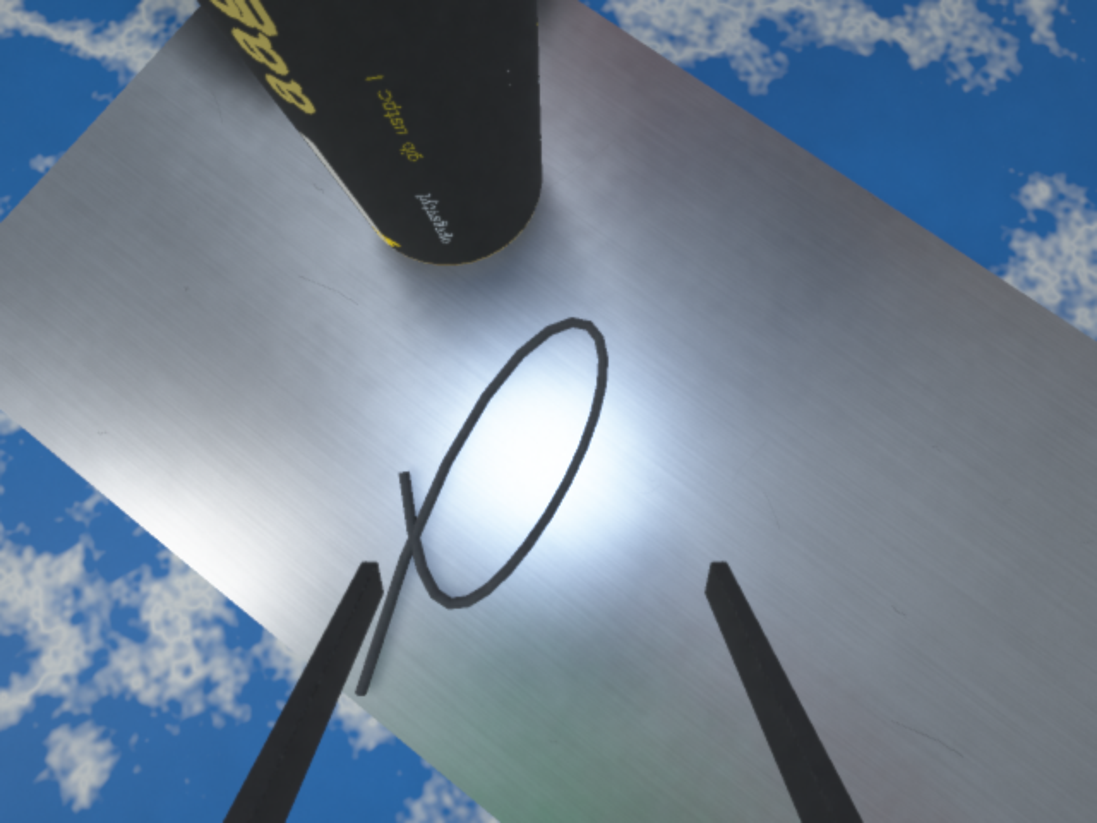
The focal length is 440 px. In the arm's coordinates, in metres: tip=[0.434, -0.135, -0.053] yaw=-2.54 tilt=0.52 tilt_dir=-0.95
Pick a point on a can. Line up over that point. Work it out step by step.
Can: pixel (408, 110)
Where the gripper would land: (545, 553)
Offset right in the picture ≈ -0.026 m
Offset up in the picture ≈ 0.100 m
Picture right, in the arm's axes = (cos(yaw), sin(yaw)) = (cos(-2.54), sin(-2.54)) = (-0.824, -0.566)
Picture up, in the arm's axes = (-sin(yaw), cos(yaw)) = (0.566, -0.824)
Move = offset right × picture right + offset up × picture up = -0.026 × (-0.824, -0.566) + 0.100 × (0.566, -0.824) = (0.078, -0.068) m
New position = tip + move = (0.434, -0.135) + (0.078, -0.068) = (0.512, -0.203) m
Length of the move = √(0.078² + (-0.068)²) = 0.103 m
Already lined up (within 0.02 m)? 0.103 ≥ 0.02, so no
